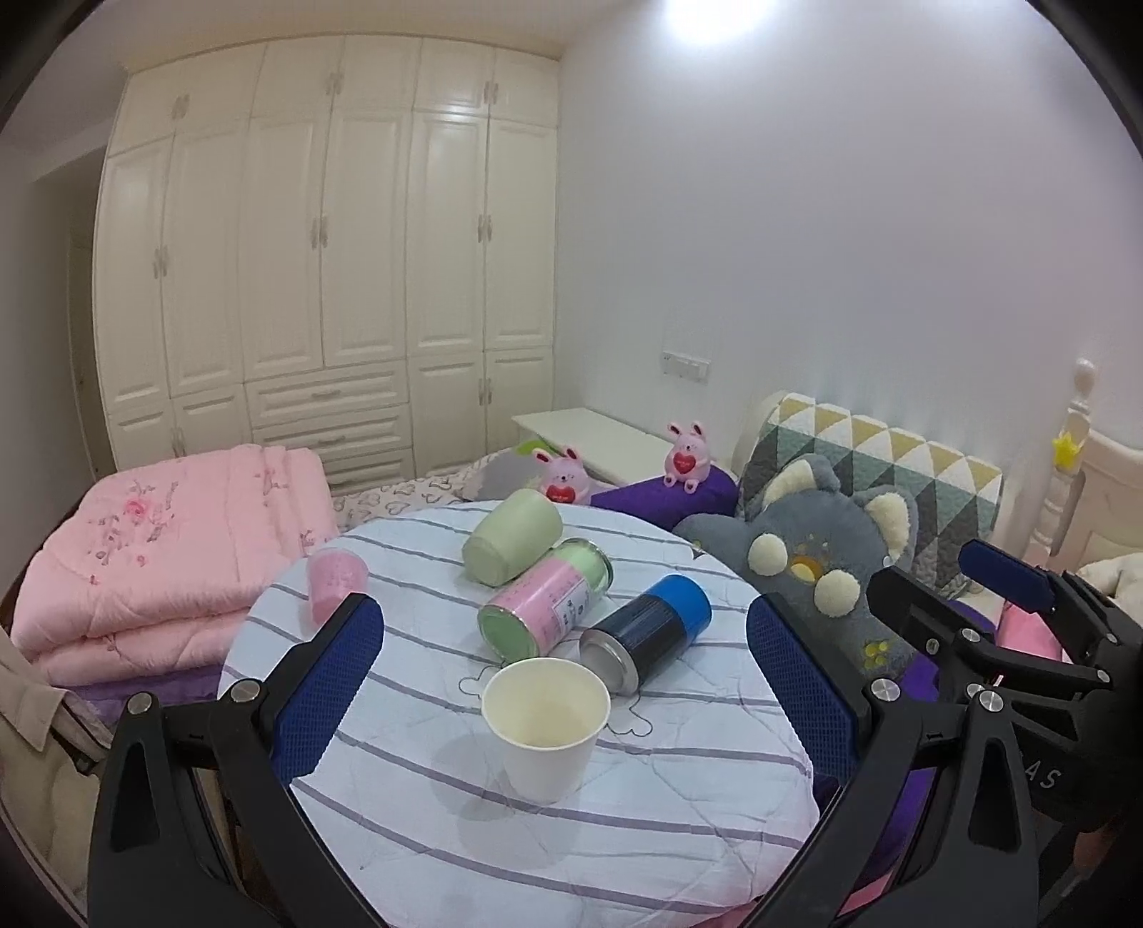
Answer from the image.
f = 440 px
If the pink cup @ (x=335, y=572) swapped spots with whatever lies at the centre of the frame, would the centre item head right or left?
left
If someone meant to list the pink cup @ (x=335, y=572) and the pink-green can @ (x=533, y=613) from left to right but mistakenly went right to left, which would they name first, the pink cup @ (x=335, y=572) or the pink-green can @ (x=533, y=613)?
the pink-green can
